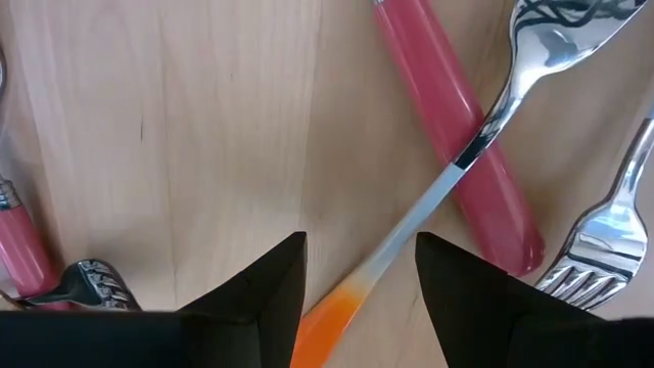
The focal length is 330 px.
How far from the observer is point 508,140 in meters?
0.102

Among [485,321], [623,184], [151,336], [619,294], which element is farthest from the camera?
[619,294]

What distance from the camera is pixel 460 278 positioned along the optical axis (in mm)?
76

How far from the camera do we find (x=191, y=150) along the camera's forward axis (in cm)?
11.2

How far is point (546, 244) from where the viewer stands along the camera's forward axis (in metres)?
0.113

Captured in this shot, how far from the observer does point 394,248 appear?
0.114 m

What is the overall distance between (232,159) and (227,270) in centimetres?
4.6

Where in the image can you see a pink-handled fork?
[461,143]

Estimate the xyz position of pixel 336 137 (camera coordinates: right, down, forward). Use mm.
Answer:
(2, -16, 106)

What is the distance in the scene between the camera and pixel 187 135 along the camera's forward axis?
11.0 centimetres

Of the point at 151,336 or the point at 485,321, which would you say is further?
the point at 485,321

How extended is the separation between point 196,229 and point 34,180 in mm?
63

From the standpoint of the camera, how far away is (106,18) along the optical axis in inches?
3.89

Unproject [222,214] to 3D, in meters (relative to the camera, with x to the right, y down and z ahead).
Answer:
(-0.039, 0.010, 0.120)

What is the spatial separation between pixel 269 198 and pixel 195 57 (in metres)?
0.051

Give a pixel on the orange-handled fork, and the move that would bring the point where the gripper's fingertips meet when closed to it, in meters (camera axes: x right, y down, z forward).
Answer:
(410, 230), offset (0.016, -0.005, 0.000)

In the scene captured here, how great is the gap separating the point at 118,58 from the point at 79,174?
0.152 feet

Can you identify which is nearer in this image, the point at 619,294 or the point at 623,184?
the point at 623,184

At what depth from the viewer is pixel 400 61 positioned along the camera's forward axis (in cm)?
8.9
